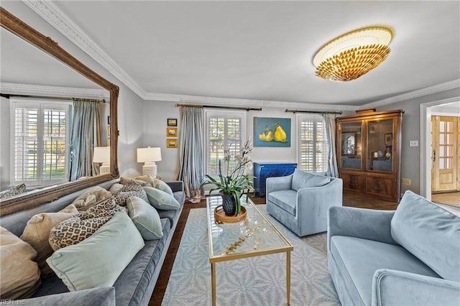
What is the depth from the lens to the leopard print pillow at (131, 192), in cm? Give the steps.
Edges: (111, 197), (147, 197)
Actual span across the view ≈ 39.8 cm
Apparent span = 147 - 111 = 36 px
Focal length ≈ 170 px
Depth = focal length · actual span / apparent span = 170 · 39.8 / 36 = 187.9 cm
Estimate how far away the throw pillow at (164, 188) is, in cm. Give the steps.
Edges: (153, 182), (172, 190)
Actual span across the view ≈ 29.6 cm
Apparent span = √((172 - 153)² + (190 - 182)²) = 21 px
Depth = focal length · actual span / apparent span = 170 · 29.6 / 21 = 239.6 cm
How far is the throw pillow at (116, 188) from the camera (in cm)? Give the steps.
Edges: (110, 193), (120, 183)
Actual span across the view ≈ 17.0 cm
Apparent span = √((120 - 110)² + (193 - 183)²) = 14 px
Depth = focal length · actual span / apparent span = 170 · 17.0 / 14 = 206.4 cm
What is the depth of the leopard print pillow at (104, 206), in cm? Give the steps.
Edges: (79, 217), (117, 200)
Actual span across the view ≈ 34.1 cm
Apparent span = √((117 - 79)² + (217 - 200)²) = 42 px
Depth = focal length · actual span / apparent span = 170 · 34.1 / 42 = 138.0 cm
